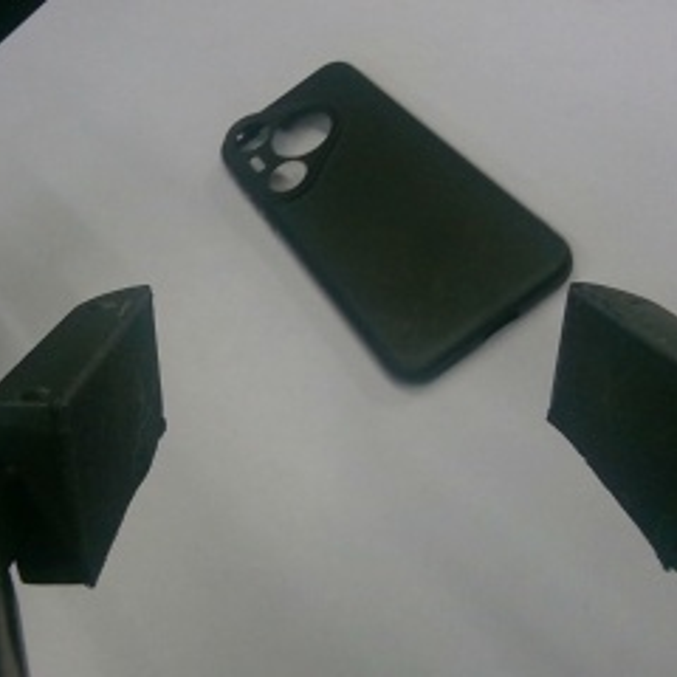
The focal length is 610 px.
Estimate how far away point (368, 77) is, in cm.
29.5
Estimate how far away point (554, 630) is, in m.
0.17
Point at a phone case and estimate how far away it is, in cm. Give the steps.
Pixel: (396, 218)
Opposite edges: (311, 272), (459, 154)
Apparent size = sqrt((459 - 311)**2 + (272 - 154)**2) = 189 px
Physical size ~ 7.5 cm
Depth = focal length * physical size / apparent size = 610 * 7.5 / 189 = 24.2 cm
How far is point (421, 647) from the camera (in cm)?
17.8
